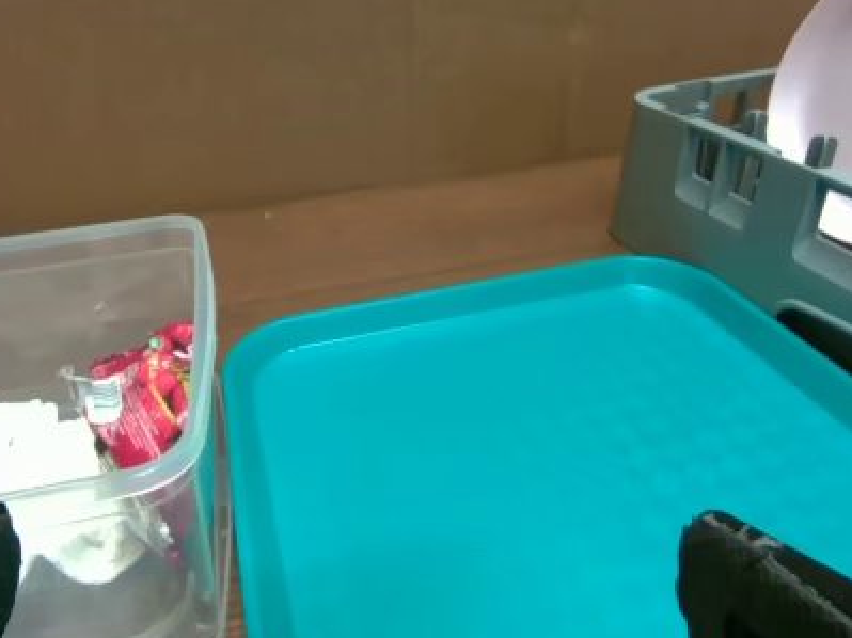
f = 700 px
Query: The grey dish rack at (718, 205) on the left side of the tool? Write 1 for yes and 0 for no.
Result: 0
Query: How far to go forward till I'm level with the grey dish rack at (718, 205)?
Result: 325 mm ahead.
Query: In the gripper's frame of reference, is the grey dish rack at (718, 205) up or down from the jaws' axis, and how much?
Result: Go 62 mm down.
